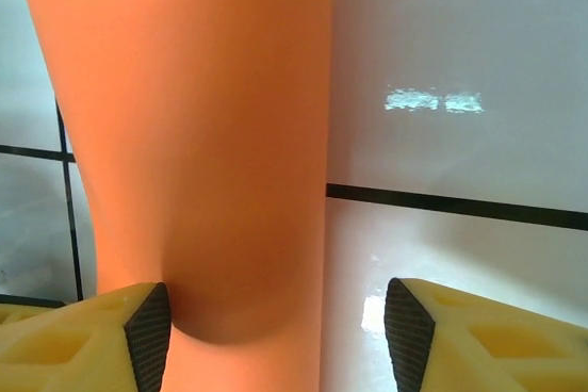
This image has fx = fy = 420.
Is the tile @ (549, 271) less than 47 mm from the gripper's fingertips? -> No.
